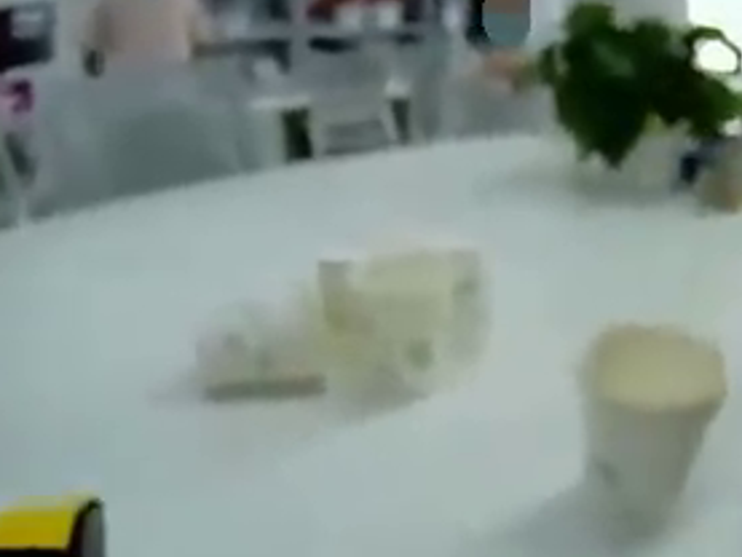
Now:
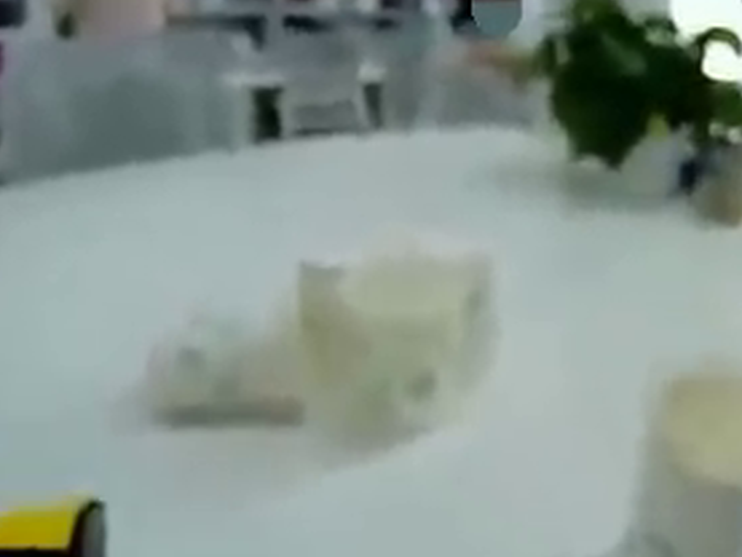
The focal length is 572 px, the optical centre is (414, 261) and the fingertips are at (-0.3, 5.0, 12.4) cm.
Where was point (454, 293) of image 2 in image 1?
[444, 277]
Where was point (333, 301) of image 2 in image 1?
[344, 290]
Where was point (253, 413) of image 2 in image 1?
[285, 387]
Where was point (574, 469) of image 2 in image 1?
[554, 422]
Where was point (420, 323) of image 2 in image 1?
[410, 300]
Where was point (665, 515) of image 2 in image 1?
[604, 441]
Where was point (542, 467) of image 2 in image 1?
[525, 420]
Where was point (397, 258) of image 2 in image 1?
[403, 253]
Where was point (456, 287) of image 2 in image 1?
[447, 273]
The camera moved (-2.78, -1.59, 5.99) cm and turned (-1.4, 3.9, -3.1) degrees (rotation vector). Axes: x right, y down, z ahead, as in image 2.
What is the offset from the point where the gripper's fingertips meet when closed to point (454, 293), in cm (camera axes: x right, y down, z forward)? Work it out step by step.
Match in image 1: (444, 277)
Lens distortion: small
Corrected for the turn = (444, 277) rotated by (1.4, -3.9, 3.1) degrees = (405, 264)
Parallax in x = 405 − 454 = -49 px
Pixels from centre = 405 − 414 = -9 px
Depth = (focal length × move right − pixels from centre × move ahead) ÷ parallax = (572 × (-2.78) − (-9) × 5.99) ÷ (-49) = (-1590.16 − (-53.91)) ÷ (-49) = -1536.25 ÷ (-49) = 31.4 cm
Right of the camera = (x − centre x) × depth ÷ focal length = (454 − 414) × 31.4 ÷ 572 = 2.2 cm
Down from the camera = (y − centre y) × depth ÷ focal length = (293 − 261) × 31.4 ÷ 572 = 1.8 cm
Offset = (right, down, depth) − fingertips = (2.2, 1.8, 31.4) − (-0.3, 5.0, 12.4) = (2.5, -3.2, 19.0) cm
Is that point where the fingertips would close? no
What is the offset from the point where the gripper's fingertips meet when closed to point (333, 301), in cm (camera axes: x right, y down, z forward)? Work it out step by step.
Match in image 1: (344, 290)
Lens distortion: small
Corrected for the turn = (344, 290) rotated by (1.4, -3.9, 3.1) degrees = (303, 271)
Parallax in x = 303 − 333 = -30 px
Pixels from centre = 303 − 414 = -111 px
Depth = (focal length × move right − pixels from centre × move ahead) ÷ parallax = (572 × (-2.78) − (-111) × 5.99) ÷ (-30) = (-1590.16 − (-664.89)) ÷ (-30) = -925.27 ÷ (-30) = 30.8 cm
Right of the camera = (x − centre x) × depth ÷ focal length = (333 − 414) × 30.8 ÷ 572 = -4.4 cm
Down from the camera = (y − centre y) × depth ÷ focal length = (301 − 261) × 30.8 ÷ 572 = 2.2 cm
Offset = (right, down, depth) − fingertips = (-4.4, 2.2, 30.8) − (-0.3, 5.0, 12.4) = (-4.1, -2.8, 18.4) cm
Is that point where the fingertips would close? no
